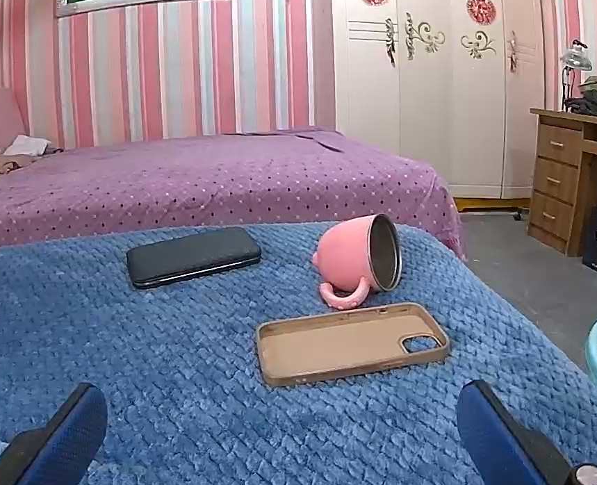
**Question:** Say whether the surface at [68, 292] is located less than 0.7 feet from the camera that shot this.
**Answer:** No.

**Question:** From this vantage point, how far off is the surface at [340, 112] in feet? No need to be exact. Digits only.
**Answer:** 8

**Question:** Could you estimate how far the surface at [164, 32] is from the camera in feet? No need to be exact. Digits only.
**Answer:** 9

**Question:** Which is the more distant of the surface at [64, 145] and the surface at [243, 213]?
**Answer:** surface at [64, 145]

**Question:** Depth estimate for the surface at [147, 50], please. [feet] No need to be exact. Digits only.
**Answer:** 9

